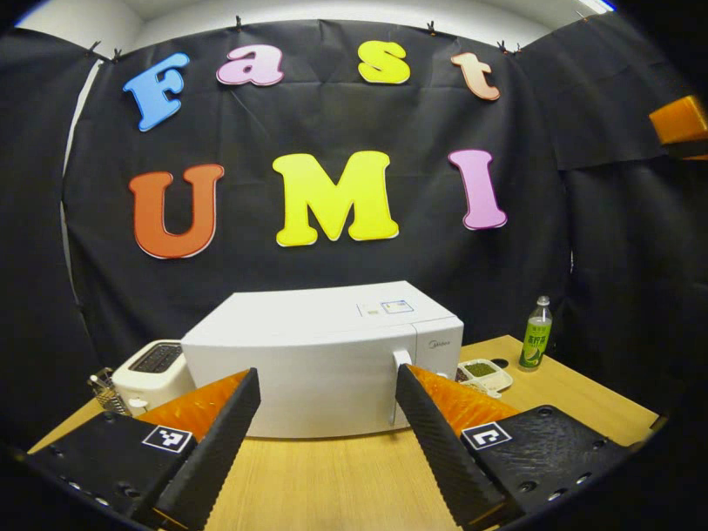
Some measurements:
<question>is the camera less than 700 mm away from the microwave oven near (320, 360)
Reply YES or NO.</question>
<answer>YES.</answer>
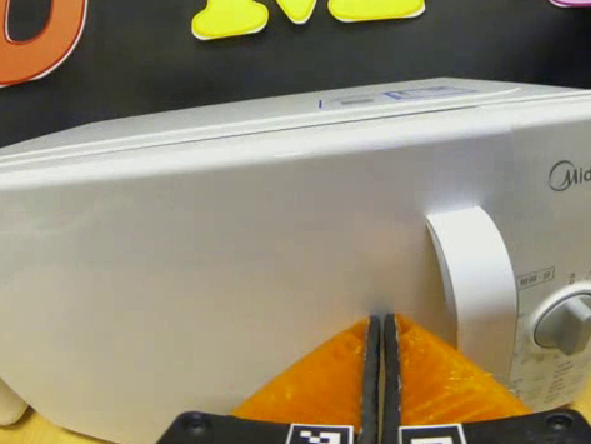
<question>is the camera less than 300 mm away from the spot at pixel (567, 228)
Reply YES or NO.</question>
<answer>YES.</answer>
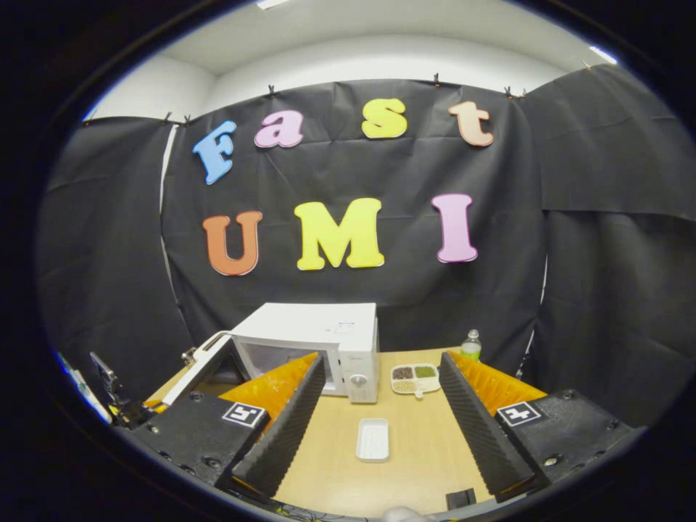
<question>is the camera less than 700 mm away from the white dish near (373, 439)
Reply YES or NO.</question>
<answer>YES.</answer>
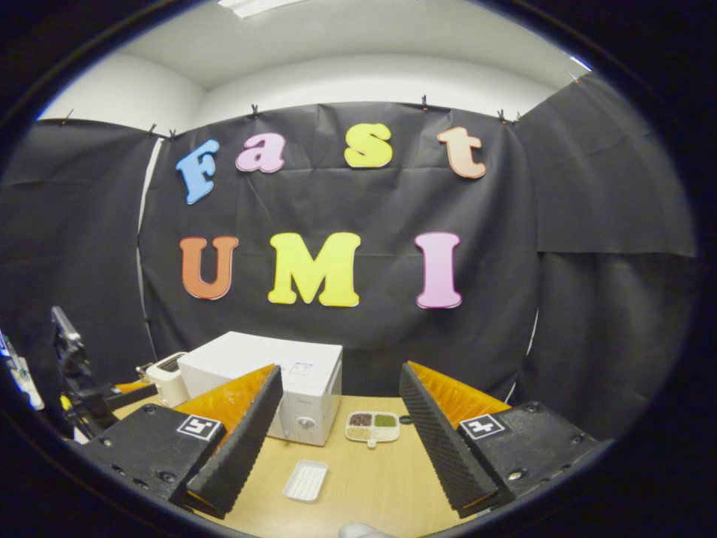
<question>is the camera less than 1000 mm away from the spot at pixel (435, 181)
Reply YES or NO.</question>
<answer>YES.</answer>
